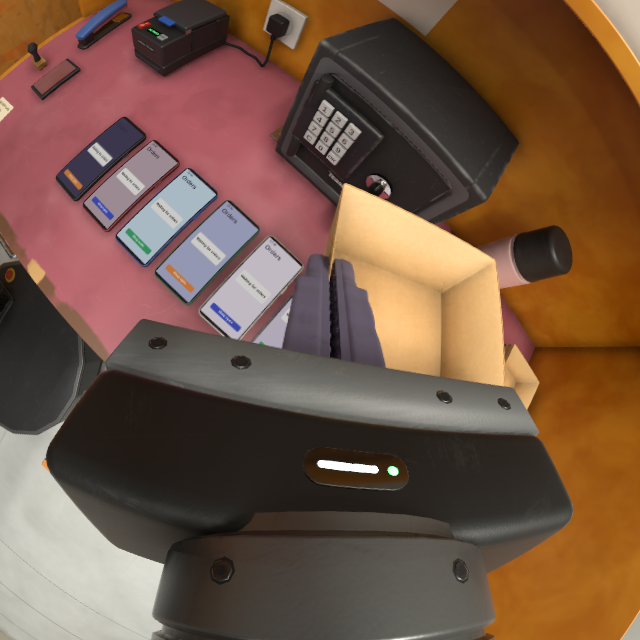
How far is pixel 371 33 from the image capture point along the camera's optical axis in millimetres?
267

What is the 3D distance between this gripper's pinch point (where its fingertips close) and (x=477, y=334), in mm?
123

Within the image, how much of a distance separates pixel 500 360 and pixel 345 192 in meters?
0.153

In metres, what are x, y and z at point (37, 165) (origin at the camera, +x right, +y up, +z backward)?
(-0.491, 0.268, -0.340)

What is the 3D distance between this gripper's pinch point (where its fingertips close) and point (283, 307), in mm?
285

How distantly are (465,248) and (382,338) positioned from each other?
9.2cm

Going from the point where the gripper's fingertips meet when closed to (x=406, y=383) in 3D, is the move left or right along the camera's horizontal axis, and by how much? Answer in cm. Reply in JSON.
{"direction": "right", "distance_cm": 1.7}

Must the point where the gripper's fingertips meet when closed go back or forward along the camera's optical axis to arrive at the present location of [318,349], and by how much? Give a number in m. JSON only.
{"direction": "back", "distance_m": 0.086}

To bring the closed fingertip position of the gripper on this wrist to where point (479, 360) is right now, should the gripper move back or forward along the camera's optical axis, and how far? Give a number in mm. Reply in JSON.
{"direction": "forward", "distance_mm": 22}

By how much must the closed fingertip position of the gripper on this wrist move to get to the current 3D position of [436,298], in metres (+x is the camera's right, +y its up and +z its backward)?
(0.095, -0.008, -0.070)

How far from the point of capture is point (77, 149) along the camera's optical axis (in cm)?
36.7

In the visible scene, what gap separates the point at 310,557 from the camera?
0.099ft

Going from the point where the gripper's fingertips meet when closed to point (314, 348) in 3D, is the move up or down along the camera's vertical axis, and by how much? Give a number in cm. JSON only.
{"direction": "down", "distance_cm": 3.5}

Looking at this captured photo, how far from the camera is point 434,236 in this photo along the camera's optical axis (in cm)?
20.7

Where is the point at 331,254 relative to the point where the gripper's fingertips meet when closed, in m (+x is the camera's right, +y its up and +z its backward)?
(0.002, 0.008, 0.022)

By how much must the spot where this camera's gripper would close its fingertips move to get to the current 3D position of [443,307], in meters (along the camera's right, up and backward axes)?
(0.100, -0.016, -0.067)

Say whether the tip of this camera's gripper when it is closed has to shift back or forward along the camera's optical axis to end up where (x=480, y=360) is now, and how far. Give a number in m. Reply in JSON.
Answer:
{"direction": "forward", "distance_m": 0.021}

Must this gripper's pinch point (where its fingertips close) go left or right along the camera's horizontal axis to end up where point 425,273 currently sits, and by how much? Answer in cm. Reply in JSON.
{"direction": "right", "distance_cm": 8.0}

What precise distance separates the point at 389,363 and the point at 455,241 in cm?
10.1

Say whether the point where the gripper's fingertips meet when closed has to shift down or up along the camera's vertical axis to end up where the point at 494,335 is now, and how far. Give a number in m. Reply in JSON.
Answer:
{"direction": "down", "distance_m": 0.037}
